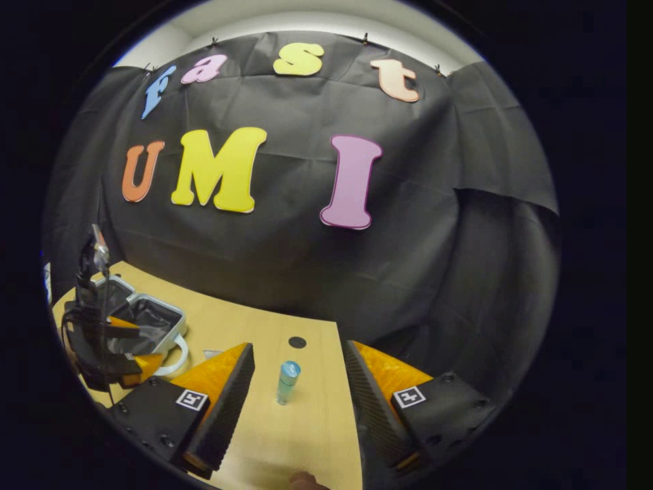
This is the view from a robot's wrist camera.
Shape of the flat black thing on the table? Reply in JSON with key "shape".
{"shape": "round"}
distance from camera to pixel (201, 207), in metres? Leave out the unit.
0.712
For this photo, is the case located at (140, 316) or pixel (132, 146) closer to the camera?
case located at (140, 316)
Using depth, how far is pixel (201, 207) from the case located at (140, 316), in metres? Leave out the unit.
0.484
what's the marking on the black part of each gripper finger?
Each one has a square black-and-white fiducial-style tag on it.
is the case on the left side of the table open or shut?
It's open.
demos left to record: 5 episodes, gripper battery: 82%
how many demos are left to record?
5 episodes
